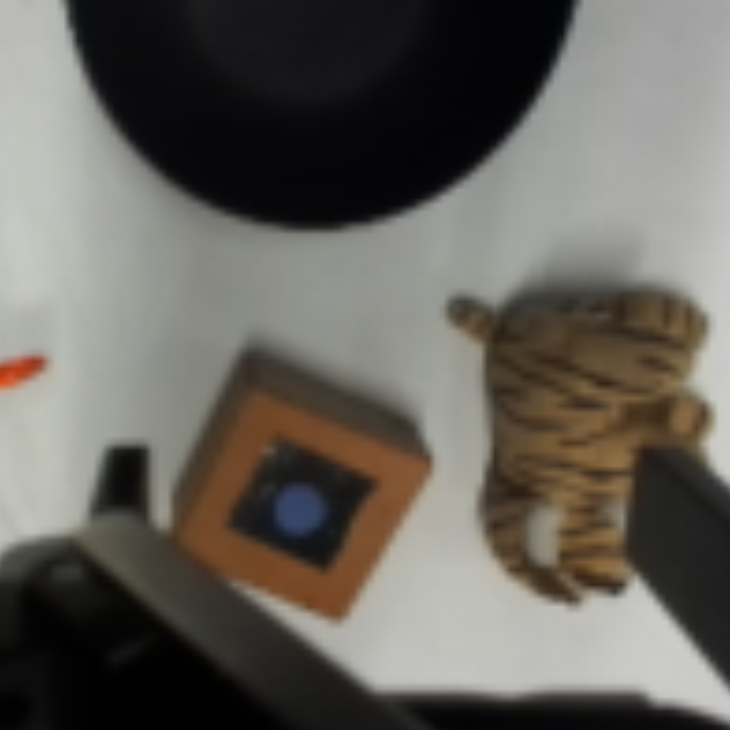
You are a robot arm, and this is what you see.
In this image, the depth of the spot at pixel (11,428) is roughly 39.8cm.
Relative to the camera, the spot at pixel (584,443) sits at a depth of 38.4cm.
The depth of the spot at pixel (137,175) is 37.1cm.
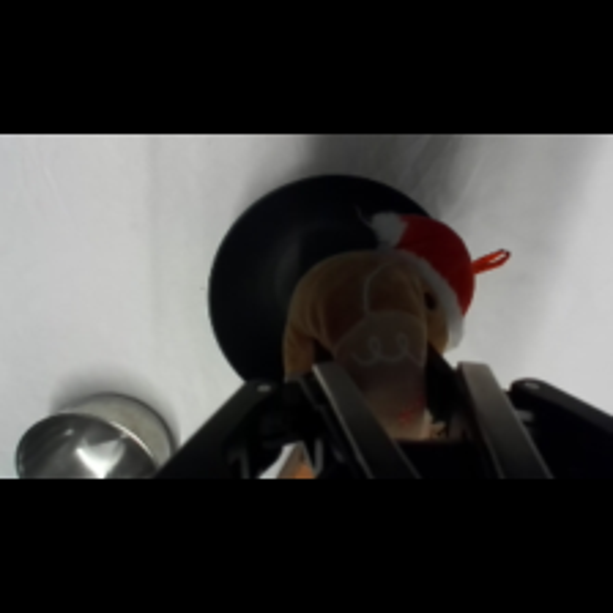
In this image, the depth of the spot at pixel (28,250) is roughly 28.4cm.
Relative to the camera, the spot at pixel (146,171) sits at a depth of 26.3cm.
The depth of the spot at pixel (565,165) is 25.6cm.
